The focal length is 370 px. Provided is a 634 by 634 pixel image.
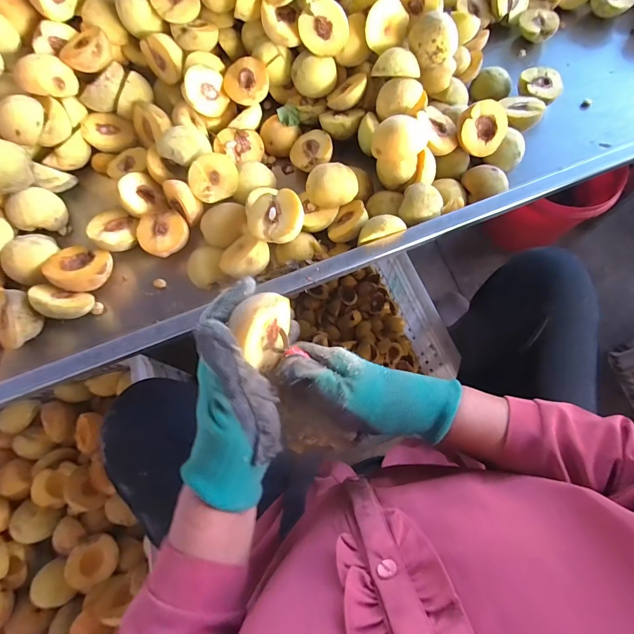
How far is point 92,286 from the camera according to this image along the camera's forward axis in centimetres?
49.0

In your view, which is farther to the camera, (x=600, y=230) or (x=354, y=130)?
(x=600, y=230)

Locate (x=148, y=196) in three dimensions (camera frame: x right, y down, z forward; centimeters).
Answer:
(-22.9, -17.0, 52.5)

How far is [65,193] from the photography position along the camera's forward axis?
1.878 ft

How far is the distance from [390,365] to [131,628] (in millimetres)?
542

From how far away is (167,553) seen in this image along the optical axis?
0.301 metres

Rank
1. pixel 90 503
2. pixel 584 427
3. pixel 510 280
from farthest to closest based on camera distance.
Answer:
pixel 90 503, pixel 510 280, pixel 584 427

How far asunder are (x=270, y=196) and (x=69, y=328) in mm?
321

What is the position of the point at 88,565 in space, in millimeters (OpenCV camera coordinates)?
(-358, 391, 666)

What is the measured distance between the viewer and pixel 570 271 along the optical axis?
386 millimetres

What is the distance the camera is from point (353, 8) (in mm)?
494

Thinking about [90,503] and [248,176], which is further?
[90,503]

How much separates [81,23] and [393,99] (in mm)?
472

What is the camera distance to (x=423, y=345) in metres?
0.688

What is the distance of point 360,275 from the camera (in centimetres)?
79.1

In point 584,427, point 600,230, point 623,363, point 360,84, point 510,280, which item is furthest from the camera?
point 600,230

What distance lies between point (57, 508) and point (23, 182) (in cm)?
51.6

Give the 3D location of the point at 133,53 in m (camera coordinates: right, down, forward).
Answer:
(-0.279, -0.409, 0.569)

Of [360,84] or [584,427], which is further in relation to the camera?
[360,84]

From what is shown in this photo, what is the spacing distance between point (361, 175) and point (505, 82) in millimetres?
303

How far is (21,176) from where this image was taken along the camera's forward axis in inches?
19.80

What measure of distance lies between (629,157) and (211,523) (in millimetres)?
614

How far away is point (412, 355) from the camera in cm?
76.3
